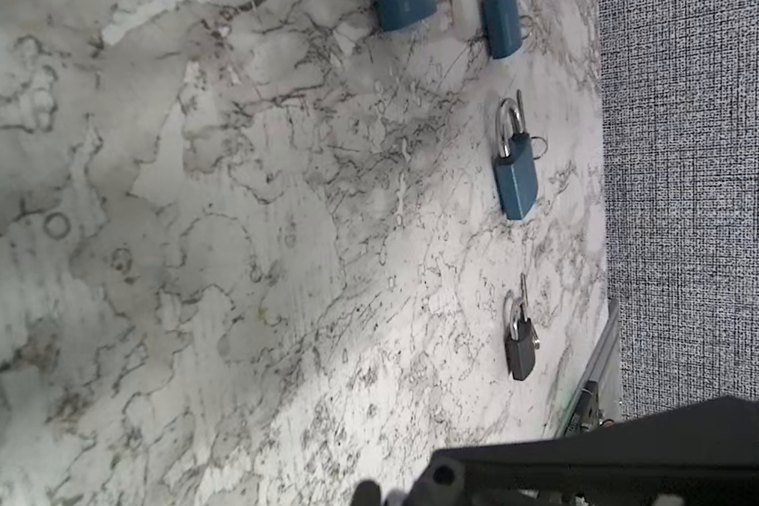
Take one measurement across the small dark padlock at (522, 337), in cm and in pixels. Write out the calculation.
True size ~ 7.0 cm
Opposite edges: (522, 275), (522, 379)
Apparent size = 379 - 275 = 104 px
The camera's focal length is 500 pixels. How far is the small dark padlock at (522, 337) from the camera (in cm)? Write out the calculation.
Distance = focal length * true size / apparent size = 500 * 7.0 / 104 = 33.7 cm
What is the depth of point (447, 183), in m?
0.269
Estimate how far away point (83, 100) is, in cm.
11.3
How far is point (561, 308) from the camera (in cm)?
46.8
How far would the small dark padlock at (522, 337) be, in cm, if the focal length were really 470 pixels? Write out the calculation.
Distance = focal length * true size / apparent size = 470 * 7.0 / 104 = 31.6 cm
